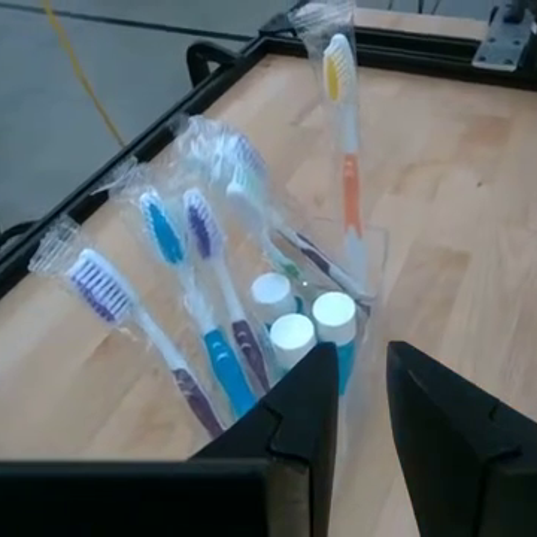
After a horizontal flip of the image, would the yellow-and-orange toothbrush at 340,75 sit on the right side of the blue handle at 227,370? no
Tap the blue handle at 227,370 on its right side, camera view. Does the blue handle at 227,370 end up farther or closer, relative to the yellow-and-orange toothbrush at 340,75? farther
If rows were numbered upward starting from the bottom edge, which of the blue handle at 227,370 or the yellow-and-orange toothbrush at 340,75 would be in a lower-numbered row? the blue handle
